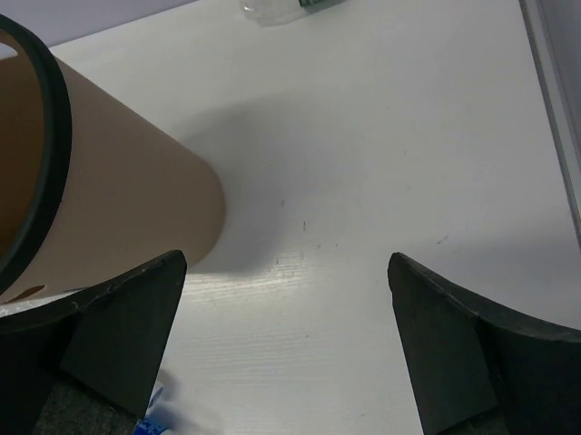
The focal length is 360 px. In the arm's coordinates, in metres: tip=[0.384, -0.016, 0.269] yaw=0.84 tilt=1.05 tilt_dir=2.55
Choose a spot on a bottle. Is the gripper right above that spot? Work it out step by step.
Bottle: pixel (273, 14)
Going straight down, the gripper lands at: (350, 268)
Offset right in the picture ≈ -0.089 m
Offset up in the picture ≈ 0.320 m
Picture right, in the arm's axes = (cos(yaw), sin(yaw)) = (cos(0.84), sin(0.84)) = (0.667, 0.745)
Picture up, in the arm's axes = (-sin(yaw), cos(yaw)) = (-0.745, 0.667)
Move = offset right · picture right + offset up · picture up = -0.089 · (0.667, 0.745) + 0.320 · (-0.745, 0.667) = (-0.298, 0.147) m
Target = tip + move = (0.384, -0.016) + (-0.298, 0.147) = (0.086, 0.131) m
Distance to move = √((-0.298)² + 0.147²) = 0.332 m
Lined up (within 0.02 m)? 0.332 ≥ 0.02, so no
